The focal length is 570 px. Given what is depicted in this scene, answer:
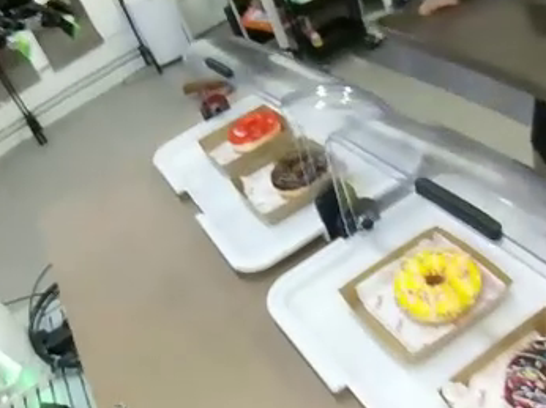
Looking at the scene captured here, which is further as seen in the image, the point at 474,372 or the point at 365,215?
the point at 365,215

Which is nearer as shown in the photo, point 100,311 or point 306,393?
point 306,393

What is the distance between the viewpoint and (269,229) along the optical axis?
2.598 ft

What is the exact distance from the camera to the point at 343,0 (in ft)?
11.18

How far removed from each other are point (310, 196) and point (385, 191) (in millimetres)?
142

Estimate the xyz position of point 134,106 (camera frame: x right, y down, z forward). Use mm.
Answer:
(-908, -660, 3708)

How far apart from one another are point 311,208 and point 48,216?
0.59 m

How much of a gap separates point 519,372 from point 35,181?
338.1cm

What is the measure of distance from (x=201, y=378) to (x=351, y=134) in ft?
1.05

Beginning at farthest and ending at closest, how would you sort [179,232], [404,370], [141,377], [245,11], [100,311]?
[245,11] > [179,232] > [100,311] > [141,377] > [404,370]

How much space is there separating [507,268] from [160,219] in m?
0.56

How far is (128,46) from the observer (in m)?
4.18

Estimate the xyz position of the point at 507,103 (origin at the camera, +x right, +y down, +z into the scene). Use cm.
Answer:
(105.1, -47.2, 242.5)

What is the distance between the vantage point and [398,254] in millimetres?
641

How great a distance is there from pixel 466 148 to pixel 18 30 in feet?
2.34

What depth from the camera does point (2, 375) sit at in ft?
3.03

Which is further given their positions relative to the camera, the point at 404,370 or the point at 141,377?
the point at 141,377

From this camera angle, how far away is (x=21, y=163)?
12.295 feet

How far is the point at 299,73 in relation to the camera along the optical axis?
74.5 cm

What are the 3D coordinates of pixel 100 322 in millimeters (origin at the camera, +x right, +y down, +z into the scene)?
(-246, 165, 778)

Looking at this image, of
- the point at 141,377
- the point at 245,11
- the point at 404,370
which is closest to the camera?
the point at 404,370

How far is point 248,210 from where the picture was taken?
33.16 inches

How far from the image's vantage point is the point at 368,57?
126.53 inches
